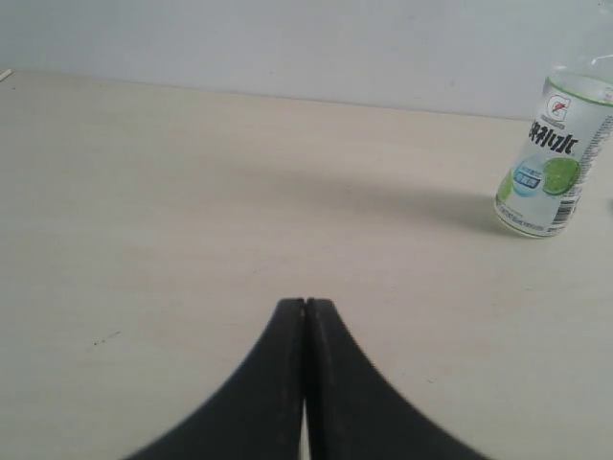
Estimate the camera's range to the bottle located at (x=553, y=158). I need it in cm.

Looks like 41.4 centimeters.

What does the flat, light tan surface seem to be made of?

Wood or wood laminate

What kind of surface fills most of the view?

A pale wooden-looking tabletop

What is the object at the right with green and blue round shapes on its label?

It is a clear bottle with a printed label.

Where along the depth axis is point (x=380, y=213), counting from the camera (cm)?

Close to 46.3 centimeters.

